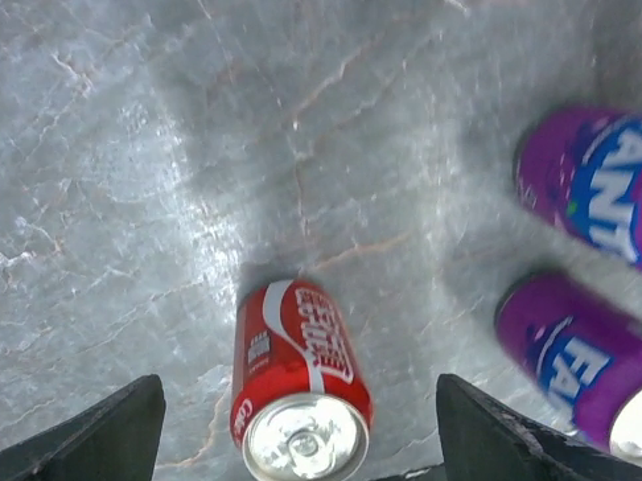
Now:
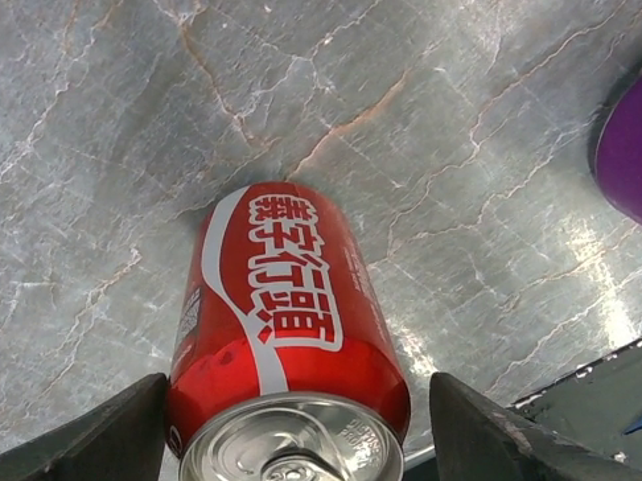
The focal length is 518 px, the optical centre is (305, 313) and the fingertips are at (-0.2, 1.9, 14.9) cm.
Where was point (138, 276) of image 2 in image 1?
[194, 293]
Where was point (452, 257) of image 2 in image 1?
[399, 350]
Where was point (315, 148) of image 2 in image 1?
[342, 253]
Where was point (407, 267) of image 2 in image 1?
[369, 348]
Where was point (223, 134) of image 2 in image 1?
[293, 225]
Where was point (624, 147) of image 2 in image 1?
[514, 315]
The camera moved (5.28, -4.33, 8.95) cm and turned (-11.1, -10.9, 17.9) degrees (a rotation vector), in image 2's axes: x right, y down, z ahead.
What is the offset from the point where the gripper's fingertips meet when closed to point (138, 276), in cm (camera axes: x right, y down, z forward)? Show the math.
Same point in image 1: (194, 293)
Lens distortion: small
With the camera's turn undone = (194, 293) rotated by (11.1, 10.9, -17.9) degrees = (275, 214)
Shift in x = 275 - 138 = 137 px
Pixels from centre = 275 - 305 = -30 px
Depth = (focal length * move right - pixels from centre * move ahead) / shift = (518 * 5.28 - (-30) * 8.95) / 137 = (2735.04 - (-268.5)) / 137 = 3003.54 / 137 = 21.9 cm
Right of the camera = (x - centre x) * depth / focal length = (138 - 305) * 21.9 / 518 = -7.1 cm
Down from the camera = (y - centre y) * depth / focal length = (276 - 313) * 21.9 / 518 = -1.6 cm
From the fingertips = (right, down, depth) - fingertips = (-7.1, -1.6, 21.9) - (-0.2, 1.9, 14.9) = (-6.9, -3.5, 7.0) cm
Between the fingers? no
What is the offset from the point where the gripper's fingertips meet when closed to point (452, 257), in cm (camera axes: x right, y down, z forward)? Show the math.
Same point in image 1: (399, 350)
Lens distortion: small
With the camera's turn undone = (399, 350) rotated by (11.1, 10.9, -17.9) degrees = (497, 201)
Shift in y = 201 - 257 = -56 px
Pixels from centre = 201 - 313 = -112 px
Depth = (focal length * move down - pixels from centre * move ahead) / shift = (518 * (-4.33) - (-112) * 8.95) / (-56) = (-2242.94 - (-1002.4)) / (-56) = -1240.54 / (-56) = 22.2 cm
Right of the camera = (x - centre x) * depth / focal length = (452 - 305) * 22.2 / 518 = 6.3 cm
Down from the camera = (y - centre y) * depth / focal length = (257 - 313) * 22.2 / 518 = -2.4 cm
From the fingertips = (right, down, depth) - fingertips = (6.3, -2.4, 22.2) - (-0.2, 1.9, 14.9) = (6.5, -4.3, 7.3) cm
Between the fingers? no
